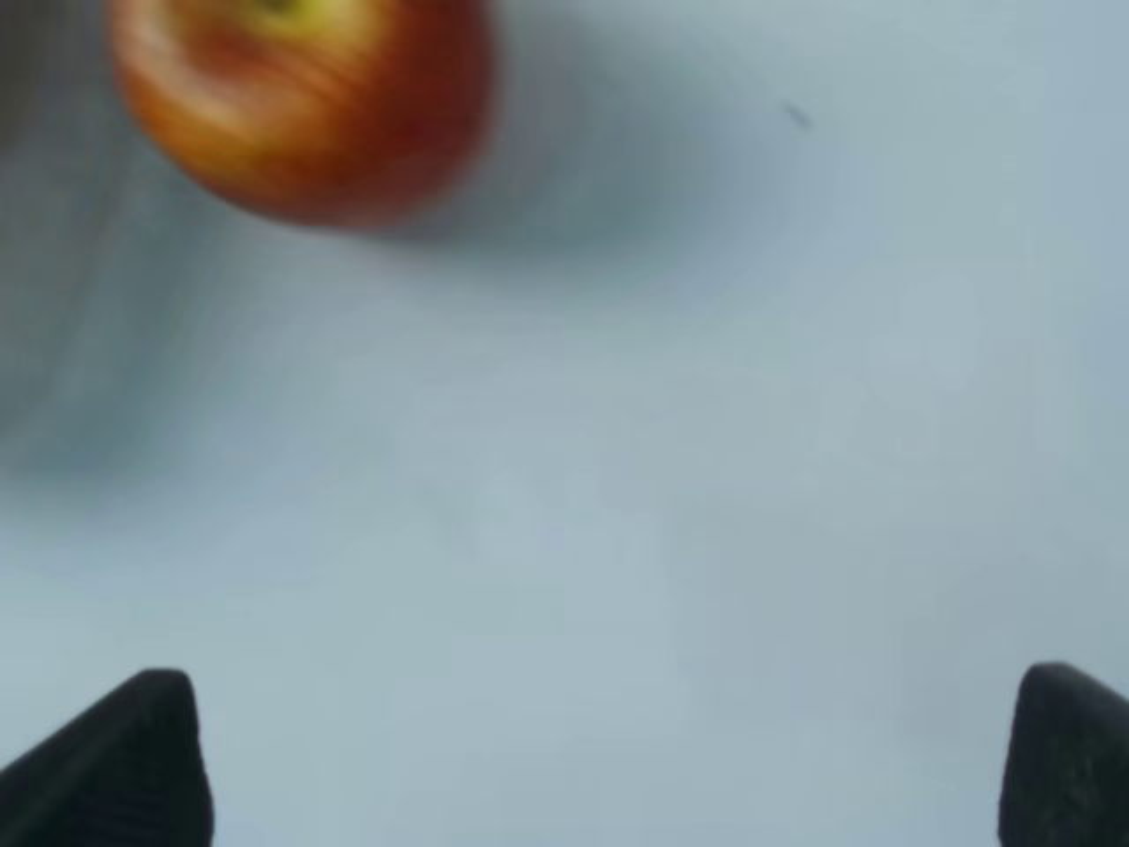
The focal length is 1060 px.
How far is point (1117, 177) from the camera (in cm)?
26.7
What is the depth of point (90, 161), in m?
0.276
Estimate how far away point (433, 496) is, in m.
0.274
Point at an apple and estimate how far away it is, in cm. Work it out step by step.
Pixel: (302, 97)
Opposite edges: (133, 113), (487, 113)
Span in the image = 487 - 133 = 354 px
Real span ≈ 7.2 cm
Distance from the camera = focal length * real span / span in the image = 1060 * 7.2 / 354 = 21.6 cm
